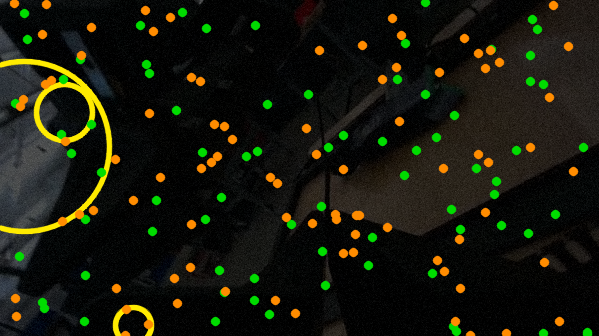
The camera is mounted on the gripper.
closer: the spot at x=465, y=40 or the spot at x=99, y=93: spot at x=99, y=93
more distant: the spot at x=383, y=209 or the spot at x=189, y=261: spot at x=189, y=261
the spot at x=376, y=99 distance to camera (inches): 25.1
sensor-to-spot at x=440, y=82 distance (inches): 19.2
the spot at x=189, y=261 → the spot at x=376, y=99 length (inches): 154.6
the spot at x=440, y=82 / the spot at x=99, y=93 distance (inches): 19.0
